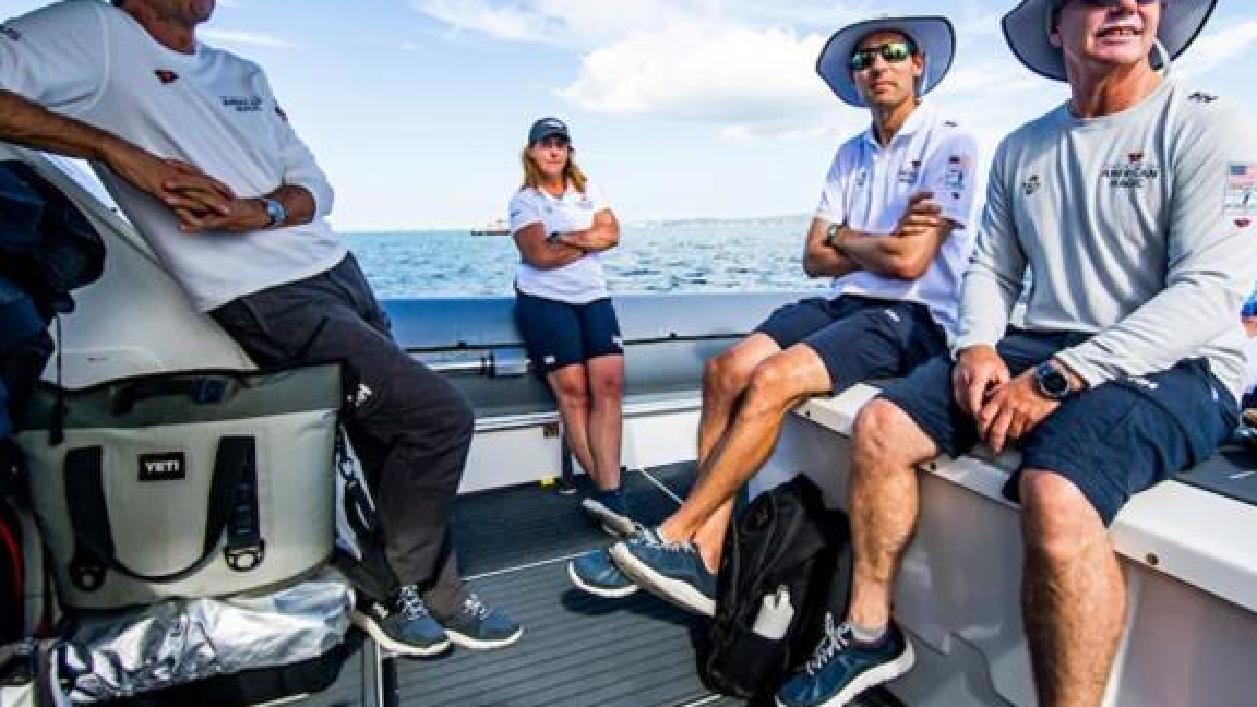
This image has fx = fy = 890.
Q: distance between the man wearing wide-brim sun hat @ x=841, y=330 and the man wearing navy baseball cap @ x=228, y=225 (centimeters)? 116cm.
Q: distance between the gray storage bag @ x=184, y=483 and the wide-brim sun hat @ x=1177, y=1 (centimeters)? 188cm.
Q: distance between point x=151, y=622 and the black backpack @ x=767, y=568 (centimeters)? 101cm.
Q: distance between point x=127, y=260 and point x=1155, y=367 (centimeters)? 182cm.
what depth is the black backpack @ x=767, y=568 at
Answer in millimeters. 1530mm.
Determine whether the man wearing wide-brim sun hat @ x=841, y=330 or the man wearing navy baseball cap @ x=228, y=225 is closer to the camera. The man wearing navy baseball cap.
